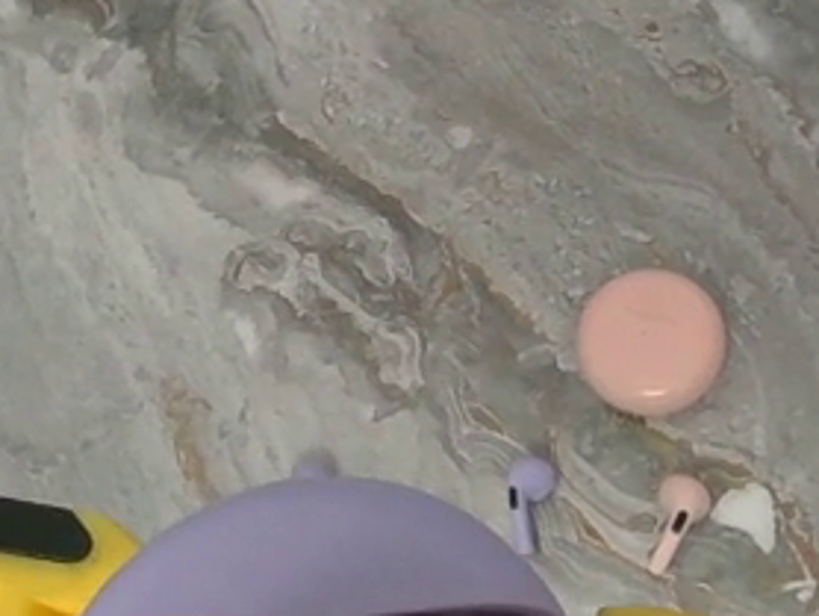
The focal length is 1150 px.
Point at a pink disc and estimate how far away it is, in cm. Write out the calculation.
Location: (649, 340)
Endpoints: (578, 341), (726, 341)
Size in the image = 726 - 578 = 148 px
Real size ≈ 4.8 cm
Depth = focal length × real size / size in the image = 1150 × 4.8 / 148 = 37.3 cm
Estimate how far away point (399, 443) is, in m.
0.42
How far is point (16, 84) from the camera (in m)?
0.56
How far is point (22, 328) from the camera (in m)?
0.50
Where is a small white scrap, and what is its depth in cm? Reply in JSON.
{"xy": [749, 511], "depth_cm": 36.6}
